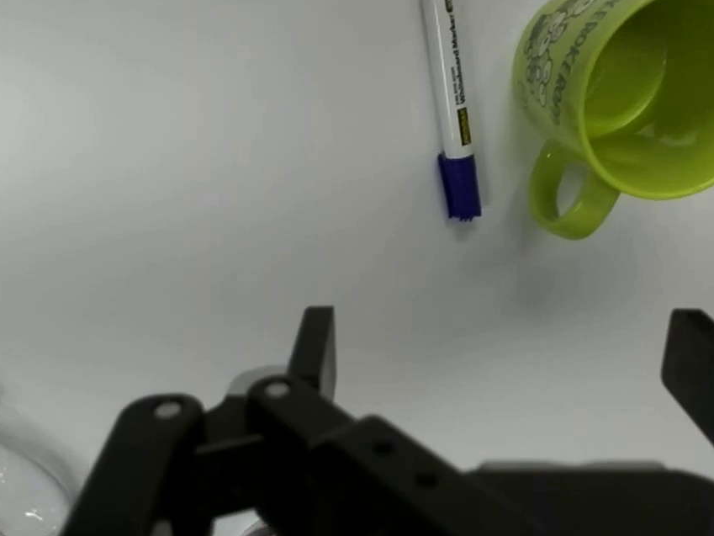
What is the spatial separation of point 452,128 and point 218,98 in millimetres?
123

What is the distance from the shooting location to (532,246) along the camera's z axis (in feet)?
1.211

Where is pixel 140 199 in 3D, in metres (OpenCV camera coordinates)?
(-0.119, -0.038, 0.345)

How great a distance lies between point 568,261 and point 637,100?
4.02 inches

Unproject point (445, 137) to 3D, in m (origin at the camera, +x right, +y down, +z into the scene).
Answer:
(0.047, -0.070, 0.327)

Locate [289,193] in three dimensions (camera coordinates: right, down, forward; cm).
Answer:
(-3.7, -4.2, 34.7)

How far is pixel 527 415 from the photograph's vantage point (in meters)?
0.425

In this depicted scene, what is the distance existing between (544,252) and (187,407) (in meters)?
0.299

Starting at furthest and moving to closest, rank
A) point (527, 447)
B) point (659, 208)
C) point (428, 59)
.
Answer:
point (527, 447) > point (659, 208) > point (428, 59)

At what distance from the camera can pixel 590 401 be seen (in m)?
0.423

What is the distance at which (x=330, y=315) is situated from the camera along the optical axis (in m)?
0.151

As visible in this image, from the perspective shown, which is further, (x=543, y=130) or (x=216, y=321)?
(x=216, y=321)

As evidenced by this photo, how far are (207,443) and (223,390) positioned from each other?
0.980 ft

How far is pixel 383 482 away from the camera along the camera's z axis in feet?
0.277

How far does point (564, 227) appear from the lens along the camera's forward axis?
285 mm

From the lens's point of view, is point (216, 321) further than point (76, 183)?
Yes

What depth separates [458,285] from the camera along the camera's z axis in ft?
1.239

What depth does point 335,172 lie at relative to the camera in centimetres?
34.3

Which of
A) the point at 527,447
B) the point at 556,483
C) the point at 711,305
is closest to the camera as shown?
the point at 556,483

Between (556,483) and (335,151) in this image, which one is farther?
(335,151)

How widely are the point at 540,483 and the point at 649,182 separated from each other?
0.209 m

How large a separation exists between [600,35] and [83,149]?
0.258 m

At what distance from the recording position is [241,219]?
352mm
